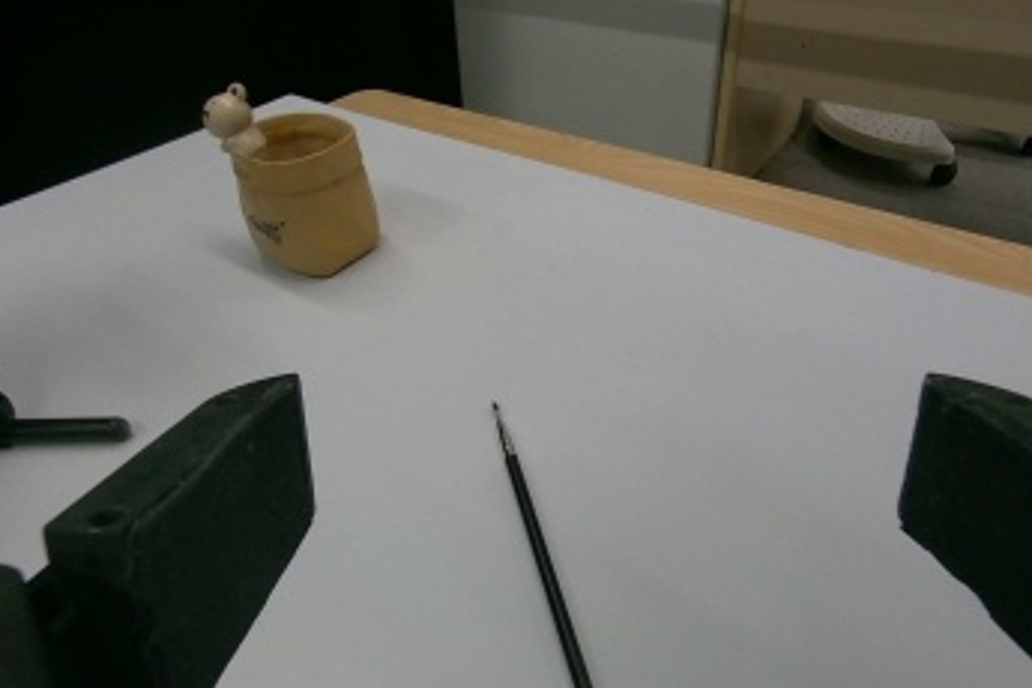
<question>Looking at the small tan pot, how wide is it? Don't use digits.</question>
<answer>eight centimetres</answer>
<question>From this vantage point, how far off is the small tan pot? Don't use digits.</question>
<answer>thirty-seven centimetres</answer>
